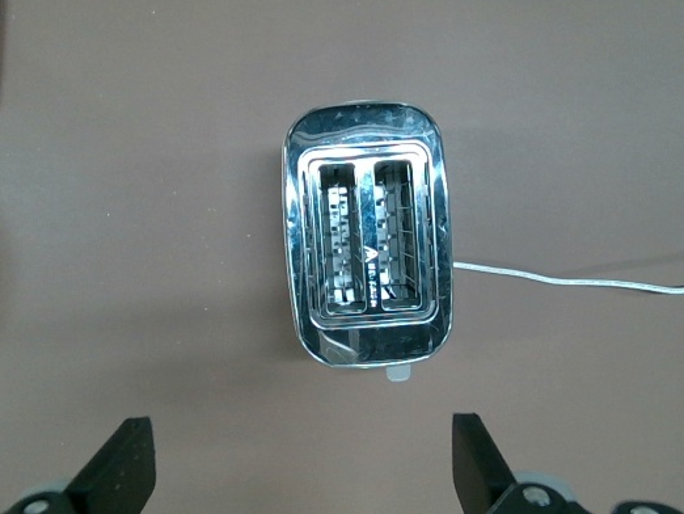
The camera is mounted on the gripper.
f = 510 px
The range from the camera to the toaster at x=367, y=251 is 471 millimeters.
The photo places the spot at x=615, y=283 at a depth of 665 millimeters.
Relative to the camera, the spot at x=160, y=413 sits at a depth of 665 millimeters.
